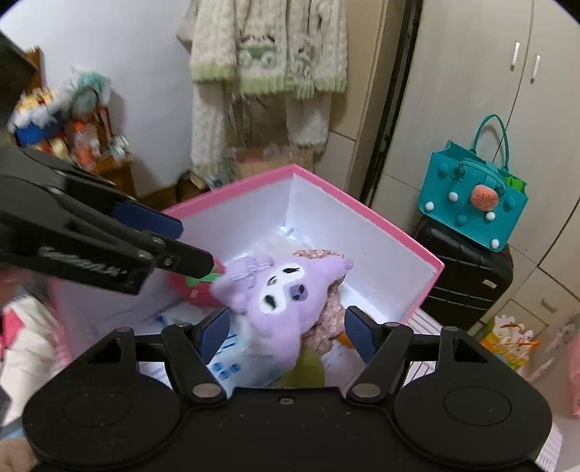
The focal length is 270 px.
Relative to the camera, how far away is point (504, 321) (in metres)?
0.819

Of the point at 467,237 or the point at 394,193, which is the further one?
the point at 394,193

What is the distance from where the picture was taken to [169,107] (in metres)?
1.120

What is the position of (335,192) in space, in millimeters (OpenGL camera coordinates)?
(54, 64, -283)

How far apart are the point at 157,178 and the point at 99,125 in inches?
22.10

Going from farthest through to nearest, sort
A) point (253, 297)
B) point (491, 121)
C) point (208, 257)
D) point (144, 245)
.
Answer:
point (491, 121) → point (253, 297) → point (208, 257) → point (144, 245)

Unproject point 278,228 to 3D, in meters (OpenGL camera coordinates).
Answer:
(-0.009, 0.032, -0.365)

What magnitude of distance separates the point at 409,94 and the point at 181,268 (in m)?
0.867

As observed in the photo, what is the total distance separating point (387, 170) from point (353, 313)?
2.930 ft

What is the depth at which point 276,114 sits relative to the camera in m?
1.133

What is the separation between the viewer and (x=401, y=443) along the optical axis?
0.125ft

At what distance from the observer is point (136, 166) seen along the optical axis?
1.189m

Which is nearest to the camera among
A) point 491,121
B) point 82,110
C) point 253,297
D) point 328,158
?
point 253,297

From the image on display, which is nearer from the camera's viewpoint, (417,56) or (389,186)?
(417,56)

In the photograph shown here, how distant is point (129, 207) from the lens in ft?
0.549

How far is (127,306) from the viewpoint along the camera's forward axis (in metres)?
0.239

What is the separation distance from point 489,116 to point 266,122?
3.188 feet

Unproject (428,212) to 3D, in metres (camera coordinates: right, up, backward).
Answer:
(0.413, 0.114, -0.697)

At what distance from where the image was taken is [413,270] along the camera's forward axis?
0.244 metres

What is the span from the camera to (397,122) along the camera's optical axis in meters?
0.765

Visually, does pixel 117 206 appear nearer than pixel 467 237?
Yes

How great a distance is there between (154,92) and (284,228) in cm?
115.6

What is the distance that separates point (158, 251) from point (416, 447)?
0.422ft
